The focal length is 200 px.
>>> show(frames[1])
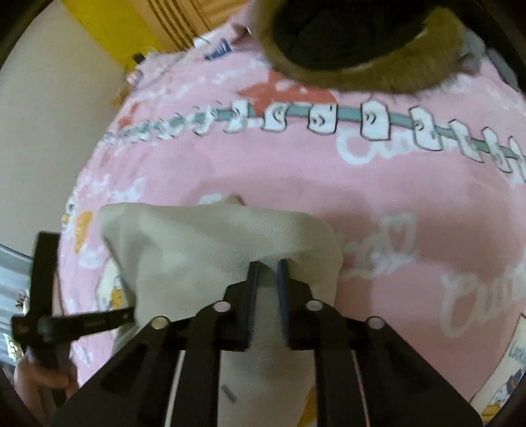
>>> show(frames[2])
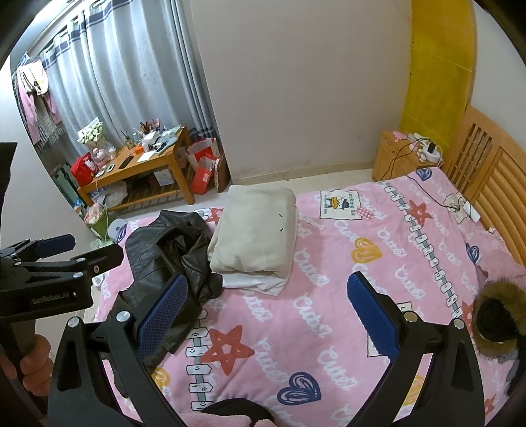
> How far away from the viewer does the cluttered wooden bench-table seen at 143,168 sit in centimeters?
132.6cm
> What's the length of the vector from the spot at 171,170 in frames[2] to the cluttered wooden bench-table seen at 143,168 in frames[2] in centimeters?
24.7cm
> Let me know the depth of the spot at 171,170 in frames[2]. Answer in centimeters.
136.8cm
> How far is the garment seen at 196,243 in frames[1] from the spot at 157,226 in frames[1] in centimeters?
4.5cm
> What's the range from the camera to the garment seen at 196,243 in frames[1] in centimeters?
13.4cm
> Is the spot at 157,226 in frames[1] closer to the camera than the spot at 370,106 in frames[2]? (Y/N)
Y
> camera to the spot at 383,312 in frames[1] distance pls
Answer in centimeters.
12.0cm
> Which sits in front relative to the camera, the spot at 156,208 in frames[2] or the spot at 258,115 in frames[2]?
the spot at 258,115 in frames[2]
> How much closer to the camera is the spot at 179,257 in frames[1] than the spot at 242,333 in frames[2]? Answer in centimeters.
40.3cm
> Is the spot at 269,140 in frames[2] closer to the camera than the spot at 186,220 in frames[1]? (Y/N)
N
